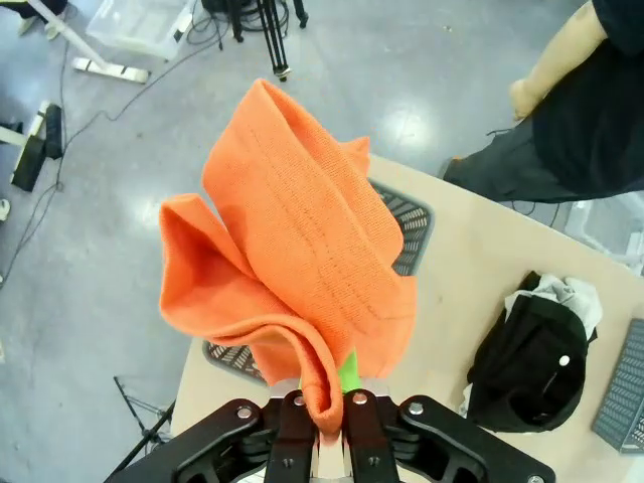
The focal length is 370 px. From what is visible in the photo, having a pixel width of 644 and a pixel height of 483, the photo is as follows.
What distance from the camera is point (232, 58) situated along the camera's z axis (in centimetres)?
145.3

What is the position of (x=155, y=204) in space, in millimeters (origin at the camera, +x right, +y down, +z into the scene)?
(-706, -165, 1448)

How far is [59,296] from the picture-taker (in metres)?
1.437

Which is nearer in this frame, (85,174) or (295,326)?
(295,326)

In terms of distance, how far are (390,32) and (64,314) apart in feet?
6.726

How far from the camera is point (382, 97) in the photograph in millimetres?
1468

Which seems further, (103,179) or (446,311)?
(103,179)

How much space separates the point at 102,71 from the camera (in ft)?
4.631

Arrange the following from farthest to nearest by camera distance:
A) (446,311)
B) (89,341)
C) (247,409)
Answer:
(89,341)
(446,311)
(247,409)

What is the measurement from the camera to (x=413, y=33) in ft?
4.836

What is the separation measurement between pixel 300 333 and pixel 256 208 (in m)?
0.043

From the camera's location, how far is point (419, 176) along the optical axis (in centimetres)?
58.8

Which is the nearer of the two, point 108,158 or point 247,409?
point 247,409

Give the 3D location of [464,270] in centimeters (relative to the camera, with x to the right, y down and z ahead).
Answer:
(24.6, 4.6, 58.7)

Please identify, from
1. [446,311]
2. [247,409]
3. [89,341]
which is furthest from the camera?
[89,341]

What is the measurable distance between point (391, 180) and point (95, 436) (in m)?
1.885

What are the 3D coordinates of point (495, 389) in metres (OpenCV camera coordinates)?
(0.288, 0.241, 0.516)

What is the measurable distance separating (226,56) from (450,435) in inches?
66.72

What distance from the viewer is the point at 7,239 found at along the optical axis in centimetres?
143.1

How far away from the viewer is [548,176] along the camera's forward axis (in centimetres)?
70.1

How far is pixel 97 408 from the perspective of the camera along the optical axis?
1.434 m

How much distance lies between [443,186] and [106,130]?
154.8 cm

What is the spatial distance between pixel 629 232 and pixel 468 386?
68.46 inches
